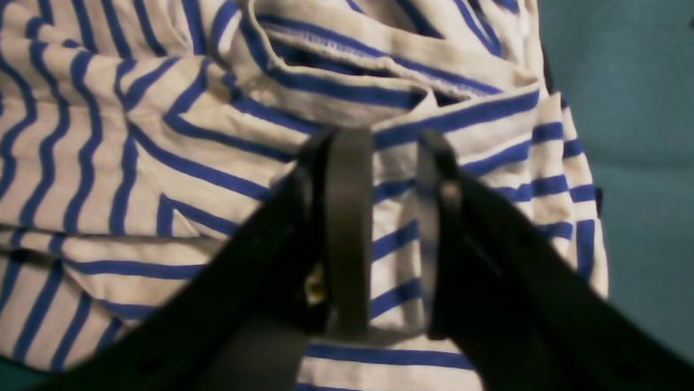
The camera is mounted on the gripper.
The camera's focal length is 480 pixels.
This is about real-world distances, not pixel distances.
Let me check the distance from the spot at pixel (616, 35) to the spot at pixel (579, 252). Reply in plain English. The direct distance between the spot at pixel (616, 35) and the spot at pixel (579, 252) works out to 9.1 cm.
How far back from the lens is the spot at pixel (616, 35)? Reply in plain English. The spot at pixel (616, 35) appears at a camera distance of 18.8 cm.
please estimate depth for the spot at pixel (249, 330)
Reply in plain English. Looking through the camera, the spot at pixel (249, 330) is about 7.0 cm away.
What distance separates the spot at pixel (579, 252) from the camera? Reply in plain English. Along the camera's viewing axis, the spot at pixel (579, 252) is 17.4 cm out.
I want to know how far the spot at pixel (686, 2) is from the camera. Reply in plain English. The scene depth at the spot at pixel (686, 2) is 18.3 cm.
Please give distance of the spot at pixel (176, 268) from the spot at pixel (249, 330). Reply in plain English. The distance of the spot at pixel (176, 268) from the spot at pixel (249, 330) is about 14.8 cm.
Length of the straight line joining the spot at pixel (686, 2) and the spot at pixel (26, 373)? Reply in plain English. The straight-line distance between the spot at pixel (686, 2) and the spot at pixel (26, 373) is 33.6 cm.
